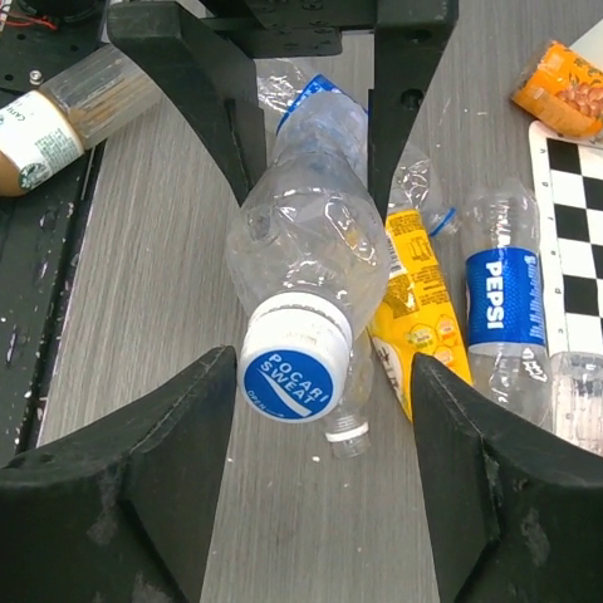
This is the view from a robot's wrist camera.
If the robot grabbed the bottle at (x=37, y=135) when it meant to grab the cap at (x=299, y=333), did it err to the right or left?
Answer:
left
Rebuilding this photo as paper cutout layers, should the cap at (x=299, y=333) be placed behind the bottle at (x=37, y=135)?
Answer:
no
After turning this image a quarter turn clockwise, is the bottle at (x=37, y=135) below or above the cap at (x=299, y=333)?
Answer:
above
